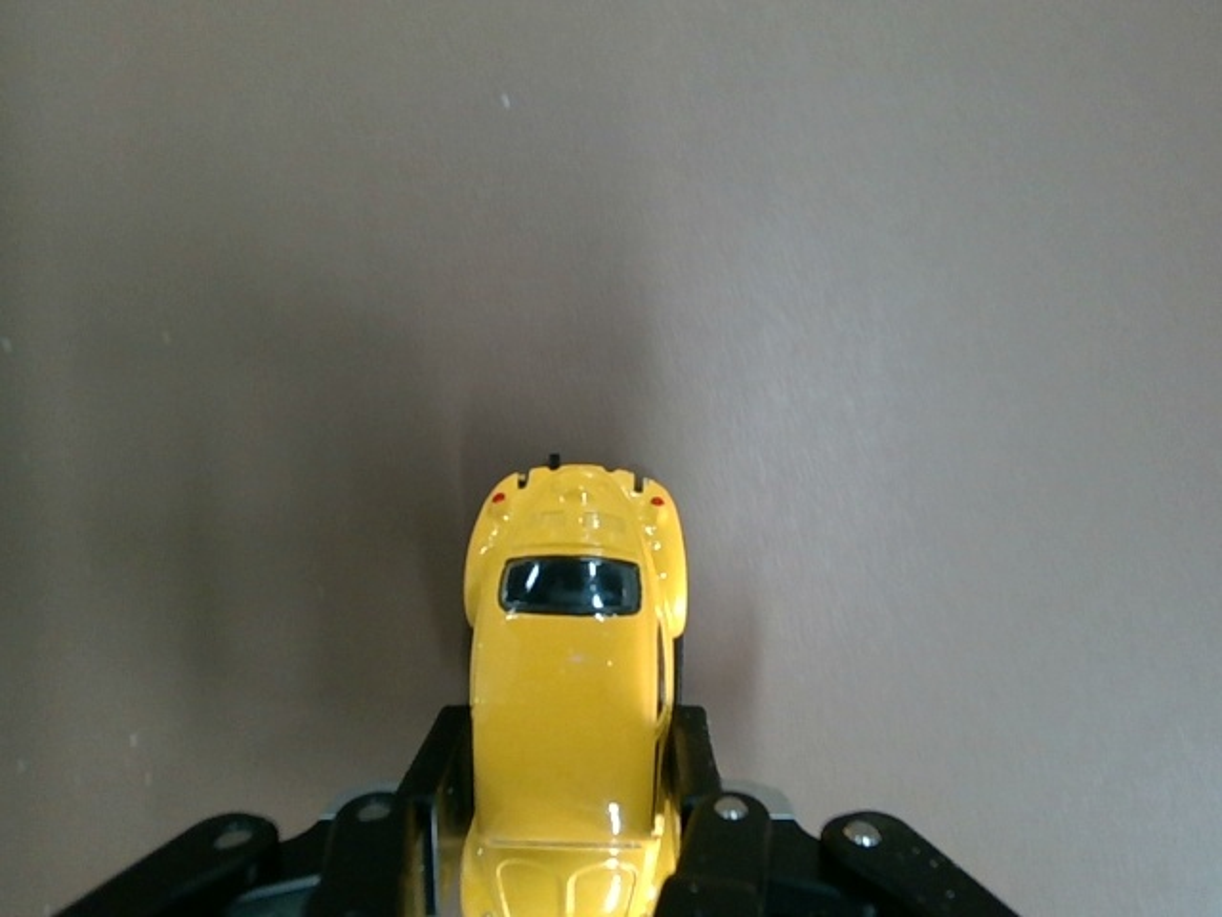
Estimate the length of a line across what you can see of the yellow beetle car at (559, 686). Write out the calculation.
True size ~ 3.7 cm
Opposite edges: (471, 686), (675, 688)
Apparent size = sqrt((675 - 471)**2 + (688 - 686)**2) = 204 px
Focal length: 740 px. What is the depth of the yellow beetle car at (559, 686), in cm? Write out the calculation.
Distance = focal length * true size / apparent size = 740 * 3.7 / 204 = 13.4 cm
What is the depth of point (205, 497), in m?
0.167
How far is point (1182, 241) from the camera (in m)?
0.160
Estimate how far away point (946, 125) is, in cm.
15.9
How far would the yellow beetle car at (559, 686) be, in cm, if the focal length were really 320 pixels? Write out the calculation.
Distance = focal length * true size / apparent size = 320 * 3.7 / 204 = 5.8 cm
